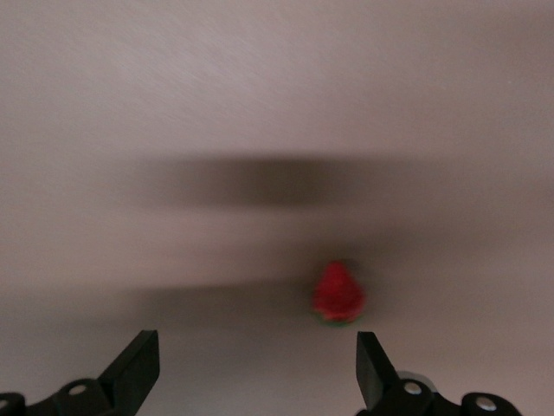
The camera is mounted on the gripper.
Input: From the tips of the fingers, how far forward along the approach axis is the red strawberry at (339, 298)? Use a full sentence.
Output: The forward distance from the fingertips along the gripper's axis to the red strawberry at (339, 298) is 2.8 centimeters.
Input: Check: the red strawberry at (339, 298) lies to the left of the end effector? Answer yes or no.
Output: no
